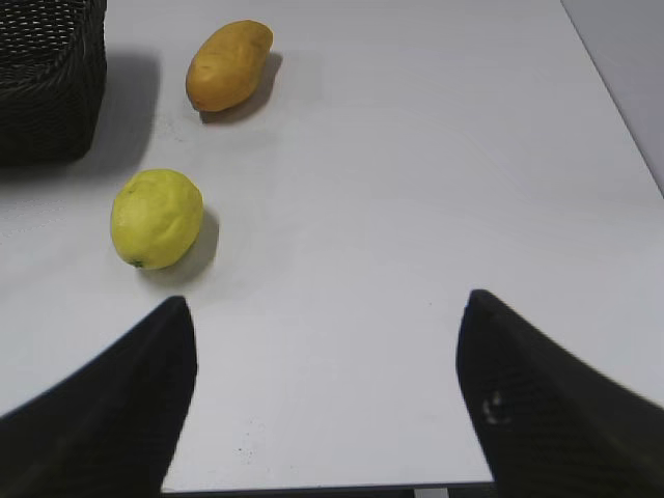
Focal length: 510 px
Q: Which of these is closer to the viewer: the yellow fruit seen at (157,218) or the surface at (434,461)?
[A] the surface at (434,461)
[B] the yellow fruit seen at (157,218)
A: A
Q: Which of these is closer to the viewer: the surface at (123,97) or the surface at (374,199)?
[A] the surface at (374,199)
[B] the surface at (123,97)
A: A
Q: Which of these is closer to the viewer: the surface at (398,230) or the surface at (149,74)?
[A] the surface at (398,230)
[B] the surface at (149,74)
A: A
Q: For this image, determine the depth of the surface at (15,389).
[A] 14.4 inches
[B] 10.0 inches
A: A
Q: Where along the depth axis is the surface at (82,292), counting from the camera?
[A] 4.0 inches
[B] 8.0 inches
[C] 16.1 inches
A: C
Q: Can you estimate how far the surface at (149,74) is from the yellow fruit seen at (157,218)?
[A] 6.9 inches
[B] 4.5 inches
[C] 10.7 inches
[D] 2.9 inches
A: C
